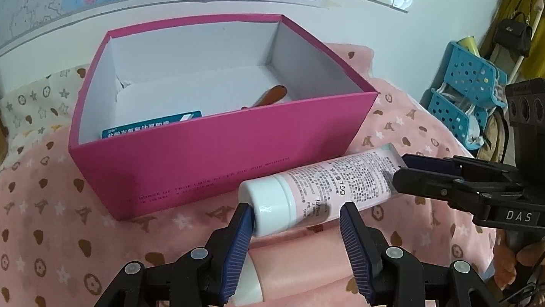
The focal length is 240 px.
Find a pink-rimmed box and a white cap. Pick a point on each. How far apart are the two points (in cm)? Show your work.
Pink-rimmed box: at (211, 65), depth ≈ 36.2 cm
White cap: at (272, 200), depth ≈ 12.2 cm
Gap in the image plane ≈ 21.4 cm
Depth gap = 36.2 − 12.2 = 24.0 cm
Total distance = √(gap in the image plane² + depth gap²) = √(21.4² + 24.0²) = 32.2 cm
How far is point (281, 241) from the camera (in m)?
0.207
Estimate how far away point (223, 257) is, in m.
0.074
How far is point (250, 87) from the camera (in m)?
0.366
